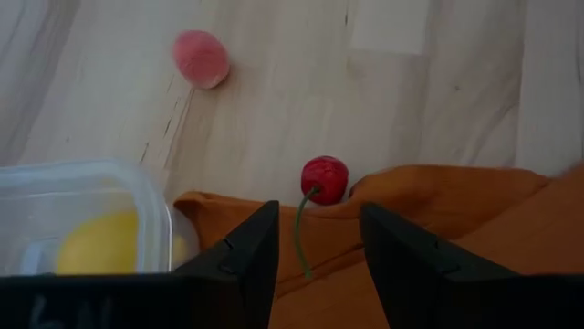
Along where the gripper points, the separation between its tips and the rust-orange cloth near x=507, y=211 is two centimetres.
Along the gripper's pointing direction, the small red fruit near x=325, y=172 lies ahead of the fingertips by four centimetres.
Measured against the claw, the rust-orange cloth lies right.
